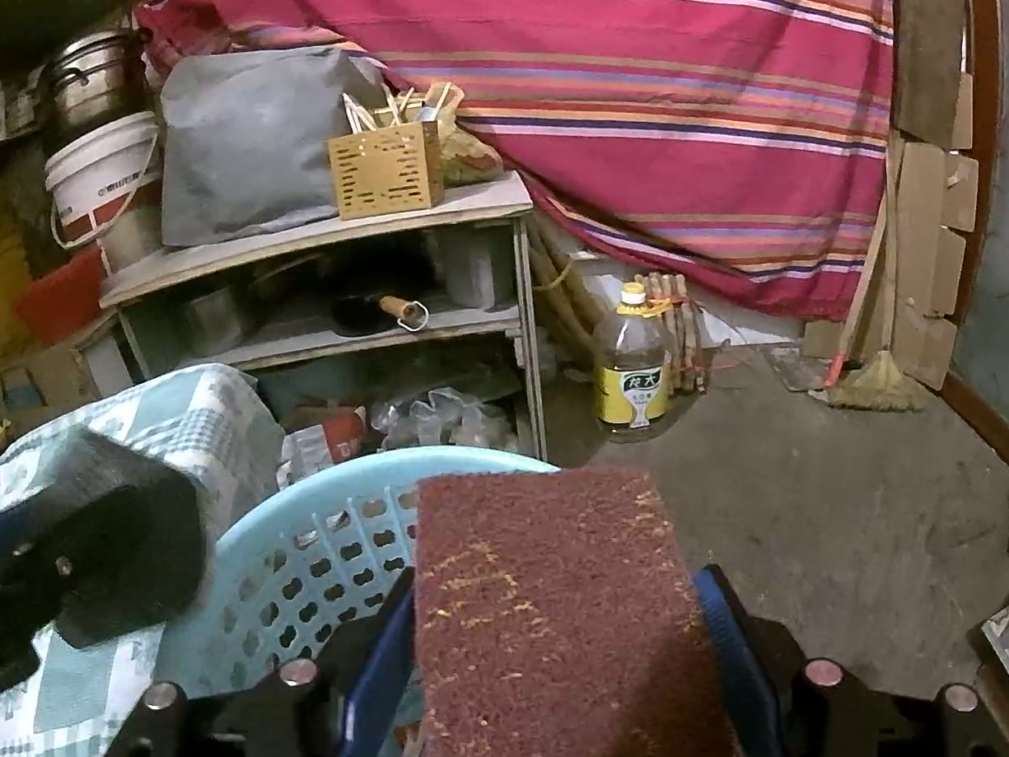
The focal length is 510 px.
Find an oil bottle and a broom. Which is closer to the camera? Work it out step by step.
Oil bottle: at (632, 376), depth ≈ 101.5 cm
Broom: at (879, 386), depth ≈ 117.2 cm
Depths: 101.5 < 117.2
Closer: oil bottle
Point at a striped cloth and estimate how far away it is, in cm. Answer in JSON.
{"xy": [678, 70], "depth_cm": 83.8}
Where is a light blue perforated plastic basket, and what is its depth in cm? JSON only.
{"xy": [311, 561], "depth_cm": 27.4}
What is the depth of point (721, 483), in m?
1.007
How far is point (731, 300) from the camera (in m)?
1.241
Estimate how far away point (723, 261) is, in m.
1.137
